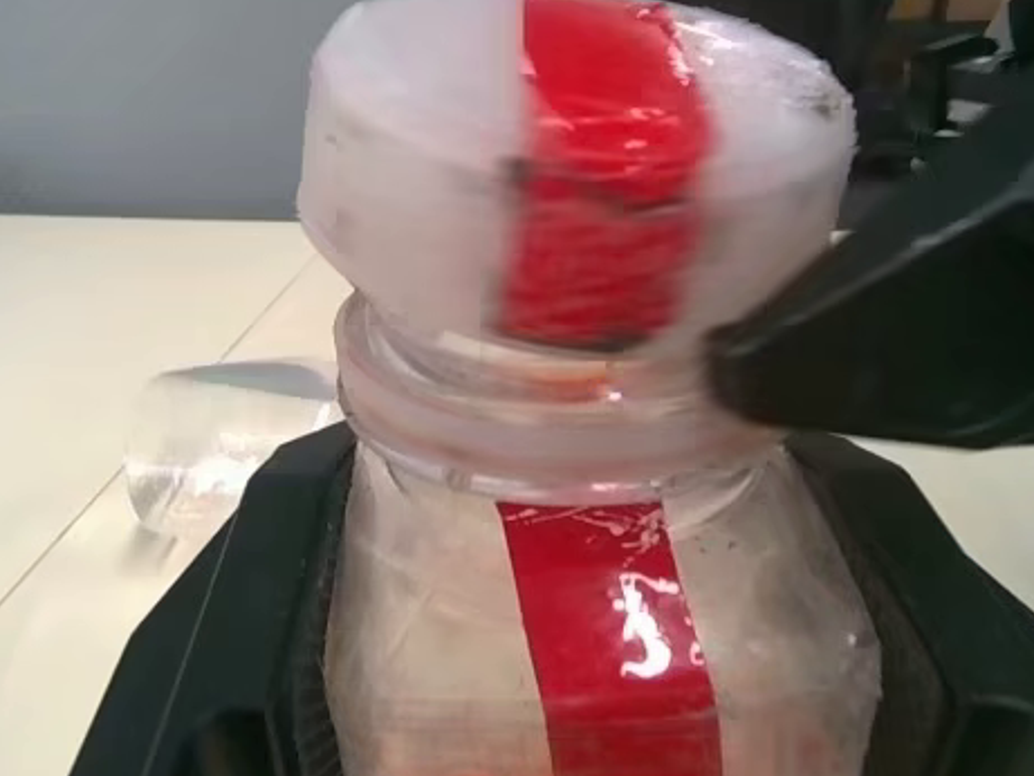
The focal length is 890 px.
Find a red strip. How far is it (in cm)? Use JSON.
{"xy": [626, 696], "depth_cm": 6.0}
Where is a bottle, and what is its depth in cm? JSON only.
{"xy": [602, 651], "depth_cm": 6.2}
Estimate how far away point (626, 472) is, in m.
0.064
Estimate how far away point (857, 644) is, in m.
0.065
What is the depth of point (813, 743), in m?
0.064
